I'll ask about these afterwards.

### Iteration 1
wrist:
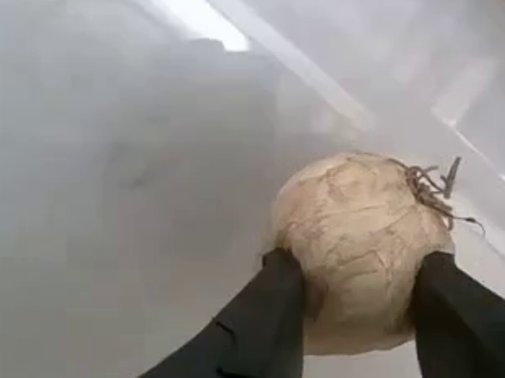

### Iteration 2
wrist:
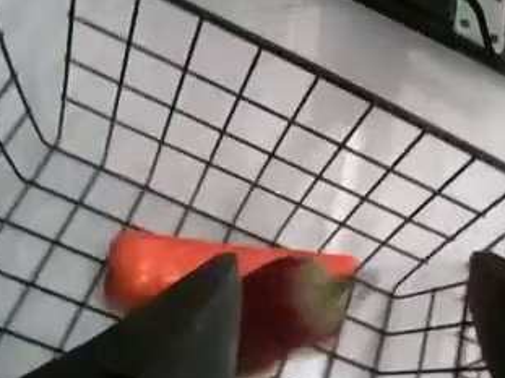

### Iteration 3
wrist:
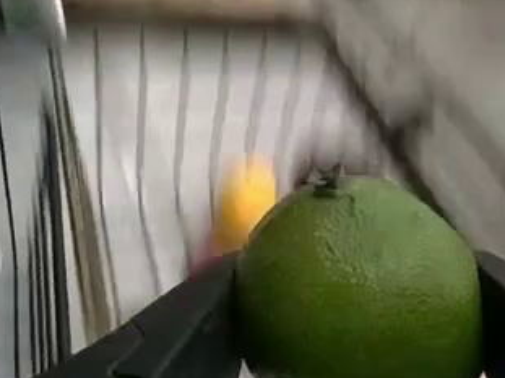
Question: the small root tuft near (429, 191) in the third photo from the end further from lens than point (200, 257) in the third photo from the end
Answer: no

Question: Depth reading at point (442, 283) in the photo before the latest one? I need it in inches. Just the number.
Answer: 14.5

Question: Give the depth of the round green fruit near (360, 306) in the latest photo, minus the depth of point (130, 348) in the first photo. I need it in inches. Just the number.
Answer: -3.3

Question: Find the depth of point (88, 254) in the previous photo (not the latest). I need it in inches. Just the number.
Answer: 12.1

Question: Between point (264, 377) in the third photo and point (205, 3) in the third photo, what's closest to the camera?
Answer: point (264, 377) in the third photo

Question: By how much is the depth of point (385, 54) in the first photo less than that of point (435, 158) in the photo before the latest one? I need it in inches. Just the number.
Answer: 10.3

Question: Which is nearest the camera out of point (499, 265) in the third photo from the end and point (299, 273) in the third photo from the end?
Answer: point (299, 273) in the third photo from the end

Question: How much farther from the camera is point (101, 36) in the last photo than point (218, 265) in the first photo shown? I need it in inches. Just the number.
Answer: 15.9

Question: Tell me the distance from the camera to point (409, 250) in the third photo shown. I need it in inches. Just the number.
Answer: 3.3

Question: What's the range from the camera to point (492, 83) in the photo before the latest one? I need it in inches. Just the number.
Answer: 18.7

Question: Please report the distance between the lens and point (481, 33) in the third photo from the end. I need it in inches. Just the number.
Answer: 6.1

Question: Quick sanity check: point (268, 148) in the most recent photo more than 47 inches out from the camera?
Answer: no

